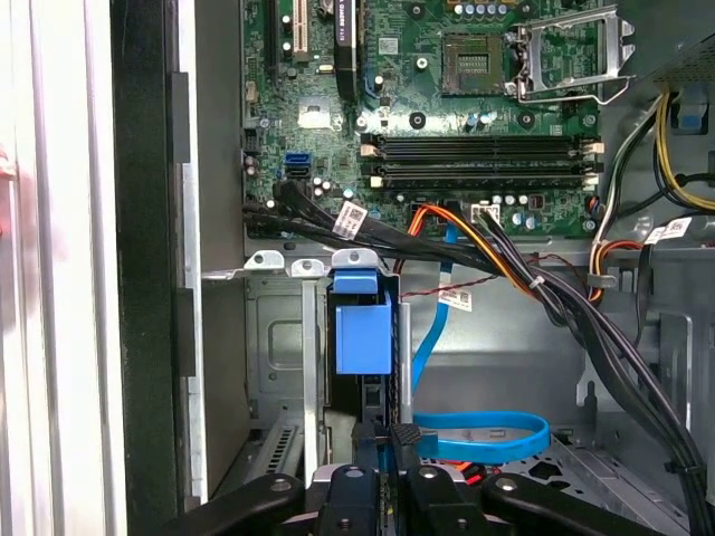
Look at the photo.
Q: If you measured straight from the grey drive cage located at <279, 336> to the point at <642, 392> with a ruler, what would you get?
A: 8.9 in
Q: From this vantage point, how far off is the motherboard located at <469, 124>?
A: 11.8 in
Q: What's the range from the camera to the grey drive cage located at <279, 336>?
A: 12.8 in
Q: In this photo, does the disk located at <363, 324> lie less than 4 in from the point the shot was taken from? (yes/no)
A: No
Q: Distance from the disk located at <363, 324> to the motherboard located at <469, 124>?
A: 7.6 in
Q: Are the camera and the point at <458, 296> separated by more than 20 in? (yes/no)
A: No
